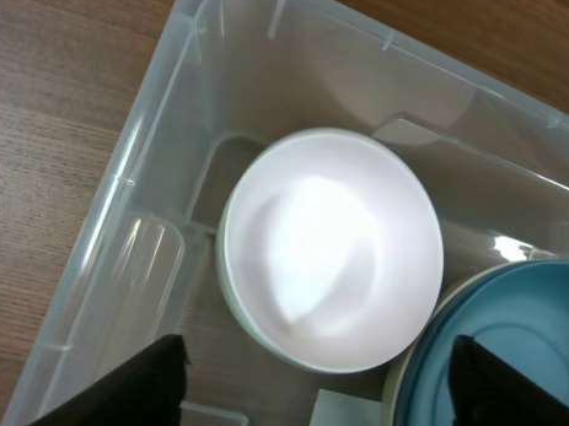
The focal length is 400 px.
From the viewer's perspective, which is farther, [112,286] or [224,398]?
[224,398]

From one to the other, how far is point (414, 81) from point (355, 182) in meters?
0.066

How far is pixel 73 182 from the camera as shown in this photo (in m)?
0.252

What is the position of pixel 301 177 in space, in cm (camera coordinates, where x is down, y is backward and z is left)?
(-1.9, -20.8, -0.9)

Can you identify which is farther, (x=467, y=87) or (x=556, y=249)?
(x=556, y=249)

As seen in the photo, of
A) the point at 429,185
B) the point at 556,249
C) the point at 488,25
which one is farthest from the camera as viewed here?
the point at 488,25

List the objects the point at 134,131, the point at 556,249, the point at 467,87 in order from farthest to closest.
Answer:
the point at 556,249
the point at 467,87
the point at 134,131

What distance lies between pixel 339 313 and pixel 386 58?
130mm

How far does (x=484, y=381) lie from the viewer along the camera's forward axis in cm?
7.1

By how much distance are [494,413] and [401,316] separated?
14.0 cm

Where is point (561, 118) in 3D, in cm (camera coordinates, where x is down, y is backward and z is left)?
(-4.1, -16.0, -11.8)

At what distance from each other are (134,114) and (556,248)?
30.0 centimetres

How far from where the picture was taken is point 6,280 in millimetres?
240

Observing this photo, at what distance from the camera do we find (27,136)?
25.1 cm

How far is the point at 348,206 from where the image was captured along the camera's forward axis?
216 mm

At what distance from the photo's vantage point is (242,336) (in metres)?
0.257

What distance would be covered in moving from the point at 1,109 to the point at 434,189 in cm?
26.8

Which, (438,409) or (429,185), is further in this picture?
(429,185)

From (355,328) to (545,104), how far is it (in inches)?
5.49

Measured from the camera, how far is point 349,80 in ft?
0.564

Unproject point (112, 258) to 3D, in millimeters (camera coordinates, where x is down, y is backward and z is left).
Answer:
(15, -137, 56)

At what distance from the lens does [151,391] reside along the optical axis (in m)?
0.079

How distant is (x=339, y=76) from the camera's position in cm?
17.1
